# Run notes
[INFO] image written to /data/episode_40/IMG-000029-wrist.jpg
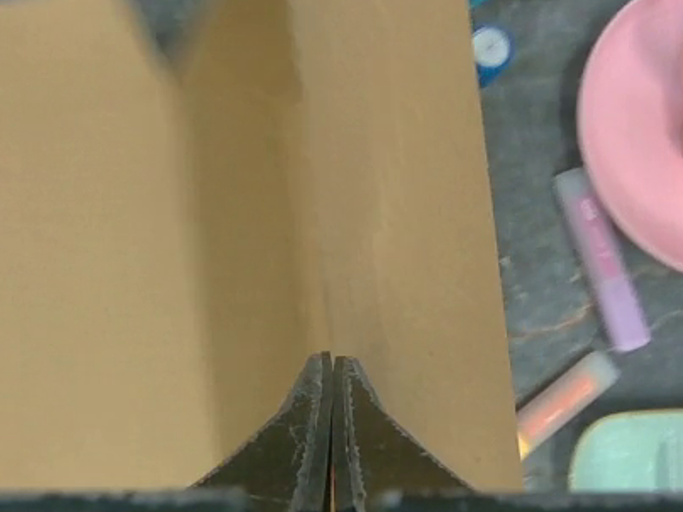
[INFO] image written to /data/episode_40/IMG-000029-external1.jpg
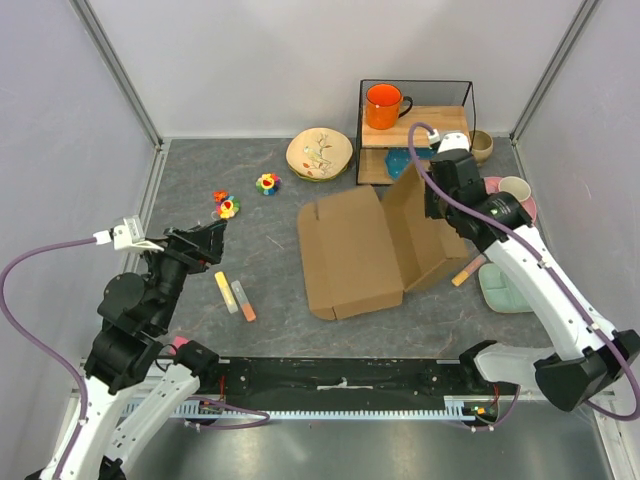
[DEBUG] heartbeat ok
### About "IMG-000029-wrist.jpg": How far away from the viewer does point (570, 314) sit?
approximately 0.420 meters

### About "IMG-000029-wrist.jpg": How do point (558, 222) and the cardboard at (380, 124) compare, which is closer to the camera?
the cardboard at (380, 124)

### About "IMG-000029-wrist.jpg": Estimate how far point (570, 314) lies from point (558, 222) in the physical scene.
approximately 0.059 meters

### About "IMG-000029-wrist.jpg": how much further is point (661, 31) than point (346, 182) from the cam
approximately 0.258 meters

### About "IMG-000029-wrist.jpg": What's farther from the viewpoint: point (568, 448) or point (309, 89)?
point (568, 448)

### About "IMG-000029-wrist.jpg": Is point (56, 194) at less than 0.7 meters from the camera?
yes

